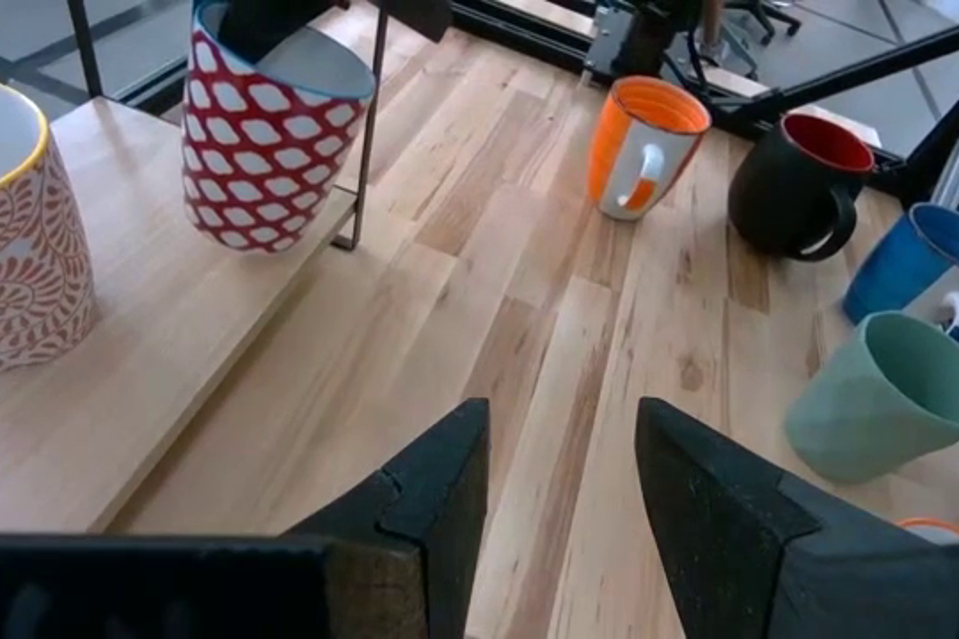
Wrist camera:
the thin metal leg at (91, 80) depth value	15.2 inches
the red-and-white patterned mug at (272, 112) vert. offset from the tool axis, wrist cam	up by 2.2 inches
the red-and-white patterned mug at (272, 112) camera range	9.9 inches
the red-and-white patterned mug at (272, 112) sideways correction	left by 4.7 inches
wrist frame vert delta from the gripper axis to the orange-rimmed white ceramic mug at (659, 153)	up by 1.1 inches
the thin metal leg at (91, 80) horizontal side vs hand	left
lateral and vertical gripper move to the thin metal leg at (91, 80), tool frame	left by 11.9 inches / up by 3.1 inches
